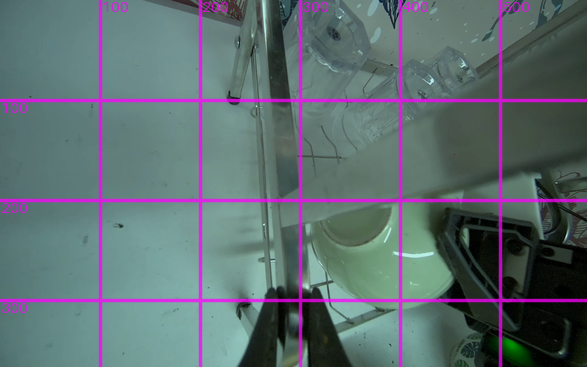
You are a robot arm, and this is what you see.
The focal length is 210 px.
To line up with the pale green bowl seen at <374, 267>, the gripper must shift right.
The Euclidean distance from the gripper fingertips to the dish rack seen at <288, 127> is 3.0 inches.
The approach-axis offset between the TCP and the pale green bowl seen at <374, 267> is 1.0 inches.
